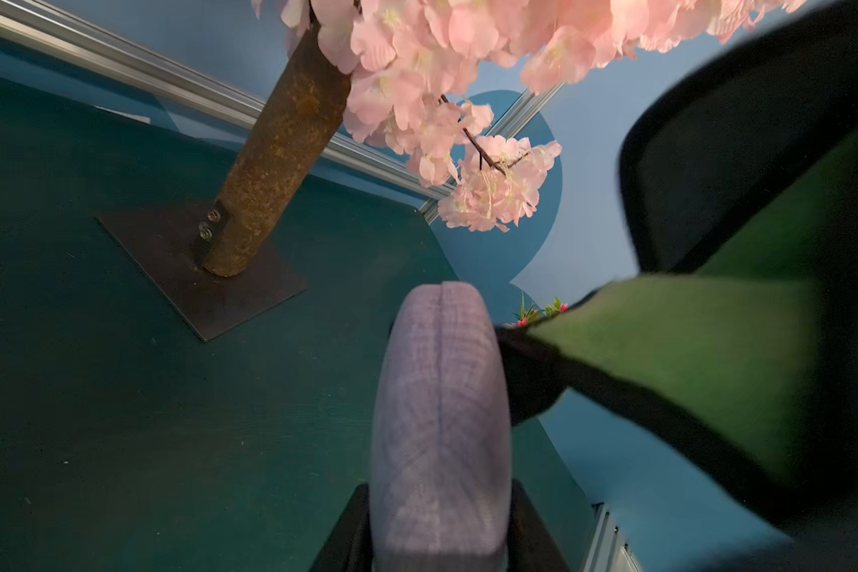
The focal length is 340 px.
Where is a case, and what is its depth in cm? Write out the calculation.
Position in the image: (440, 413)
Opposite edges: (372, 426), (511, 426)
Size in the image = 511 - 372 = 139 px
Physical size ≈ 3.2 cm
Depth = focal length × physical size / size in the image = 340 × 3.2 / 139 = 7.8 cm
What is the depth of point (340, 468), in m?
0.329
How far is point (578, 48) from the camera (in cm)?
18.1
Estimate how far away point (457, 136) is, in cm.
25.6
